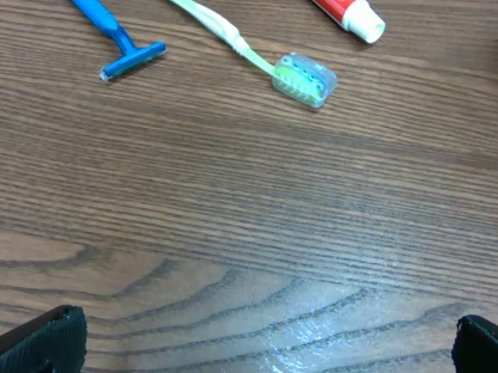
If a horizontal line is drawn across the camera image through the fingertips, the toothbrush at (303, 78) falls above it.
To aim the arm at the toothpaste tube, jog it 6 cm right and 6 cm up.
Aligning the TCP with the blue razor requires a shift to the left.
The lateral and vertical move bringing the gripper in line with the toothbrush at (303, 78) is 2 cm right and 3 cm up.
